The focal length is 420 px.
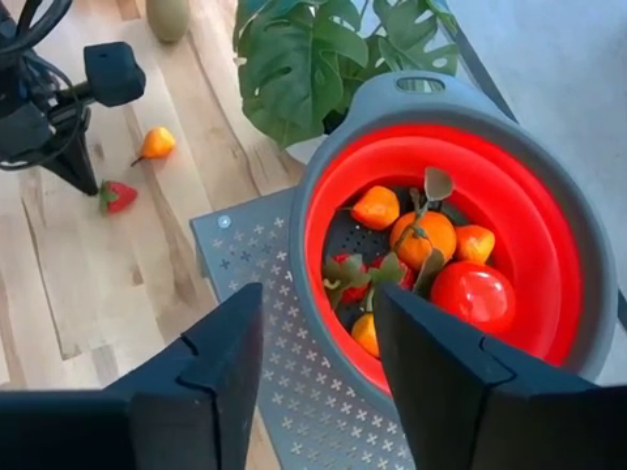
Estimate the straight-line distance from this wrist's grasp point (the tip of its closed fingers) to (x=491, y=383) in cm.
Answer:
5.3

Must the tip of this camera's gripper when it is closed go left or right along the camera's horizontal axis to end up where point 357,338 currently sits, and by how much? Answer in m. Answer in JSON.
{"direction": "right", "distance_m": 0.023}

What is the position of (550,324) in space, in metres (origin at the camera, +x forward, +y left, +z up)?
(0.279, -0.150, -0.057)

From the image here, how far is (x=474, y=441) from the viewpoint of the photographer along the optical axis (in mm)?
64

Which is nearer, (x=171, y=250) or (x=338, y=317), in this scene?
(x=338, y=317)

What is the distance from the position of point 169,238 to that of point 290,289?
0.609 ft

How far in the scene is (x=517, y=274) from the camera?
0.305 meters

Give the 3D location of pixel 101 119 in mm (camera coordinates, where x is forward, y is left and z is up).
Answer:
(451, 232, 127)

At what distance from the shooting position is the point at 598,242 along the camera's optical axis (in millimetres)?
274

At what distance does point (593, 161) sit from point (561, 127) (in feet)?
0.614

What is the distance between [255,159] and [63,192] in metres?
0.202

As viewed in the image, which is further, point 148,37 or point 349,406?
point 148,37

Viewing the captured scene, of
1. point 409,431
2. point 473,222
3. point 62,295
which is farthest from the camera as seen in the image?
point 62,295

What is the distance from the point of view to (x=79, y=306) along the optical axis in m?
0.387

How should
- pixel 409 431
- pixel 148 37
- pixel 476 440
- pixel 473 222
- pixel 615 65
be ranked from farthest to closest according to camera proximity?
pixel 615 65 > pixel 148 37 > pixel 473 222 > pixel 409 431 > pixel 476 440

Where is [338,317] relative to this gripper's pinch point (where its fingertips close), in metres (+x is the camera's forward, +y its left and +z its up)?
(0.169, -0.012, -0.036)

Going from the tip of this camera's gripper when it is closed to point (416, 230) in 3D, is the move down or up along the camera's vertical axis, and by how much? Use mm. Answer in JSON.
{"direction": "up", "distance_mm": 21}

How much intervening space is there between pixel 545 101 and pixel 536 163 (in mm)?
1820

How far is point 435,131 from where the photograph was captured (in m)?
0.291

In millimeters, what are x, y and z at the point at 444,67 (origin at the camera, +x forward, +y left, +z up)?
(335, -101, 130)

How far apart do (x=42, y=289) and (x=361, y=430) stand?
31.4cm

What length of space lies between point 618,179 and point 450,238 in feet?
6.185

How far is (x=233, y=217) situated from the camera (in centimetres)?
30.7

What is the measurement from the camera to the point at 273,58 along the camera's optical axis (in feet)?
0.995

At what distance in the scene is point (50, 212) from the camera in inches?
16.05

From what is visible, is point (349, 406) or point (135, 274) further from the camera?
point (135, 274)

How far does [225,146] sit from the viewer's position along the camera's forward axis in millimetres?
474
